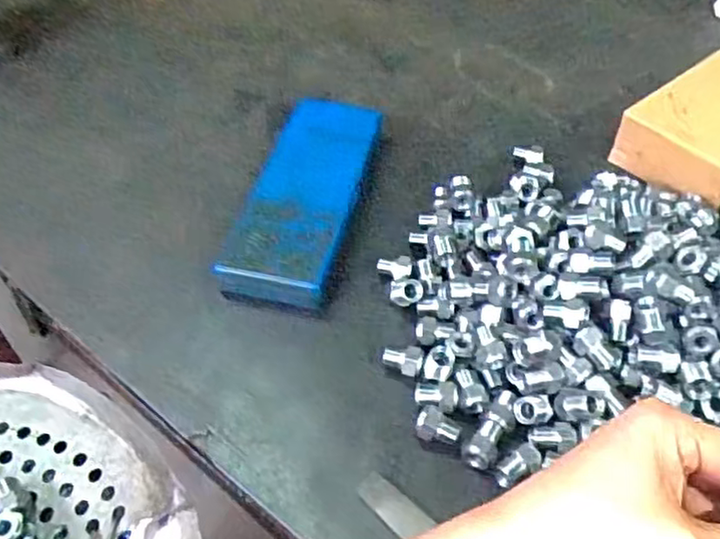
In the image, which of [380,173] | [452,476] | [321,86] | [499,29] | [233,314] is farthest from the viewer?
[499,29]

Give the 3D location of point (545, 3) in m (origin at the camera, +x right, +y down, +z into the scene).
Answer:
(0.247, -0.353, 0.914)

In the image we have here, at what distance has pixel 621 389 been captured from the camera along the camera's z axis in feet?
1.575

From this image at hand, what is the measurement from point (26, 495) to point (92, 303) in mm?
152

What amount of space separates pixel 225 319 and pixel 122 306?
3.45 inches

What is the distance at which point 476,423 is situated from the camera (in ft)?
1.556

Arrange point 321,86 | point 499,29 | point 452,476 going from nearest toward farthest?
point 452,476 → point 321,86 → point 499,29

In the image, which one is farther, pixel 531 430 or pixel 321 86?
pixel 321 86

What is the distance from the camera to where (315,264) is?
0.559 meters

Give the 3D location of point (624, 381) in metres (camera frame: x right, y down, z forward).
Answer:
(0.184, 0.078, 0.478)

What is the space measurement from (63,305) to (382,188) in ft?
0.966

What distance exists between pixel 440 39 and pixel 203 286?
18.57 inches

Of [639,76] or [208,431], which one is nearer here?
[208,431]

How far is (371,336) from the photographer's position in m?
0.531

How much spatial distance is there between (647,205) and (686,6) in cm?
44.6

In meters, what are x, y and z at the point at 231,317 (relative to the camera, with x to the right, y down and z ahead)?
(-0.101, 0.038, 0.539)

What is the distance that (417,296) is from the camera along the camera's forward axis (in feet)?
1.767

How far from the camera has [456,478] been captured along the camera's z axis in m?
0.455

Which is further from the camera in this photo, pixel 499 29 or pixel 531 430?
pixel 499 29

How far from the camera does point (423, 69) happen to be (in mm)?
799

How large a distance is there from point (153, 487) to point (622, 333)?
34.6 cm

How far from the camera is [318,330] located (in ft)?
1.740

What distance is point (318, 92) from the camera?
77.0 centimetres
